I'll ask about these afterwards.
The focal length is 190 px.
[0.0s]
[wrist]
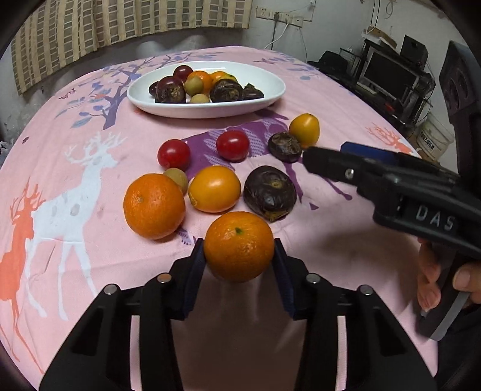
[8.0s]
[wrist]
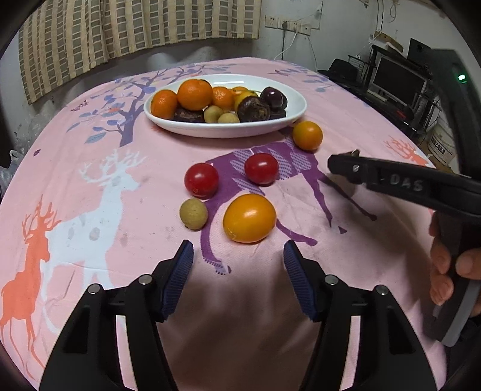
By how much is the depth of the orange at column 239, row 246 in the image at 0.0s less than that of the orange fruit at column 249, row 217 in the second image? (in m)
0.026
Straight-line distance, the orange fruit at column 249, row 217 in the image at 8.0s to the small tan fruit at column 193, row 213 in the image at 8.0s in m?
0.043
